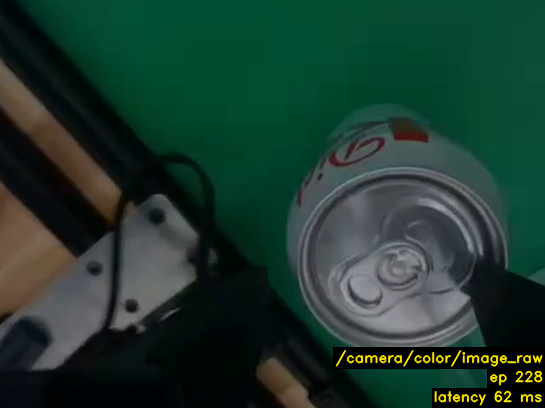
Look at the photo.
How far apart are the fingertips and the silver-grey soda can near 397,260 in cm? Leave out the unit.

1

